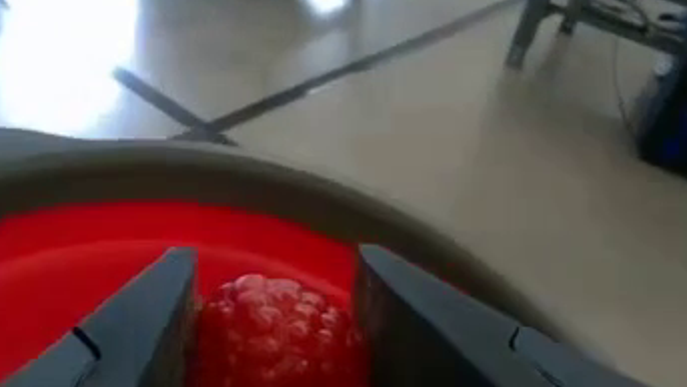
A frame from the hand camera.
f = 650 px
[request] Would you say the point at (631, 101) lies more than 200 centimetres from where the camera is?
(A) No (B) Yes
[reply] (B) Yes
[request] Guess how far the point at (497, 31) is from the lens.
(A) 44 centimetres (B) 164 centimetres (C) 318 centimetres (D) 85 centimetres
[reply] (C) 318 centimetres
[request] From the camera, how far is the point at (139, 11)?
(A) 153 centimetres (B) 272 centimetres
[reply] (B) 272 centimetres
